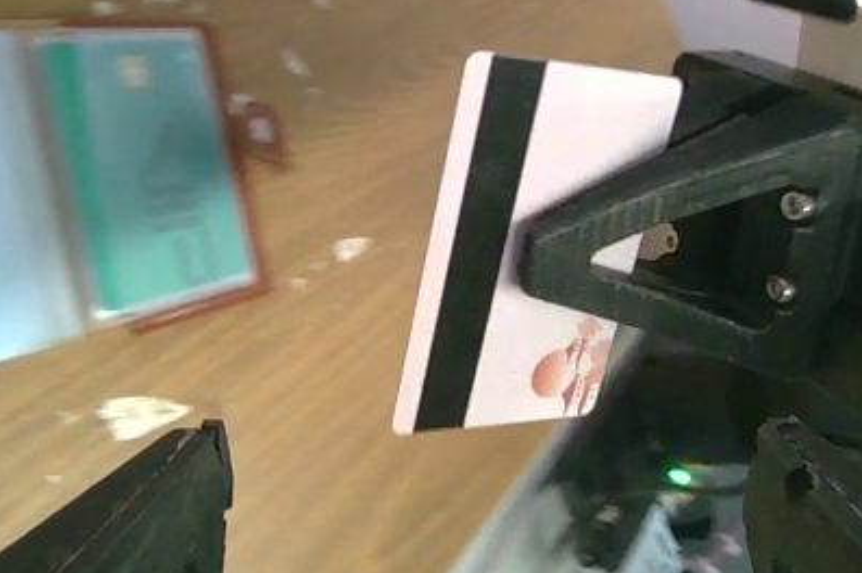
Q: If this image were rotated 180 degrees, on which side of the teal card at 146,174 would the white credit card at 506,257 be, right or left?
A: Left.
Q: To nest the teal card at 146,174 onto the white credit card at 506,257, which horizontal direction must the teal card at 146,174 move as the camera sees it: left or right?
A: Right.
